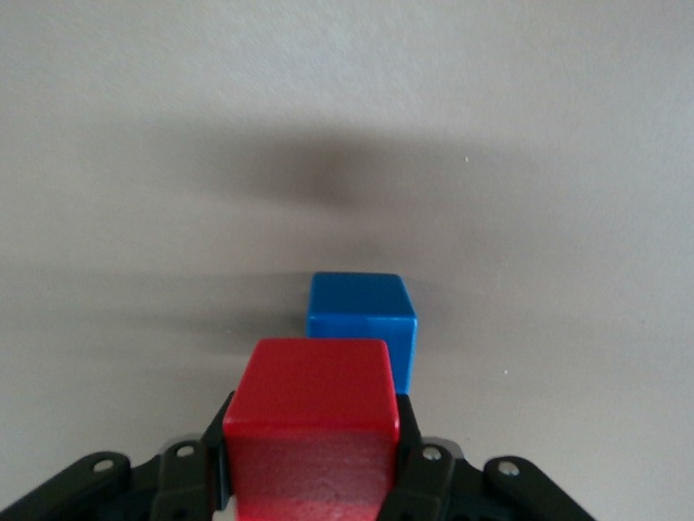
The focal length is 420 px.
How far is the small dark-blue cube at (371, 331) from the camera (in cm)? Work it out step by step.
Physical span: about 5.0 cm
Endpoints: (306, 324), (416, 337)
Span in pixels = sqrt((416 - 306)^2 + (337 - 324)^2) = 111 px
Depth = focal length * physical span / span in pixels = 420 * 5.0 / 111 = 18.9 cm
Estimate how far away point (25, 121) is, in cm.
19.5
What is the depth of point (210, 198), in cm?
21.2
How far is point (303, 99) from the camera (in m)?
0.197
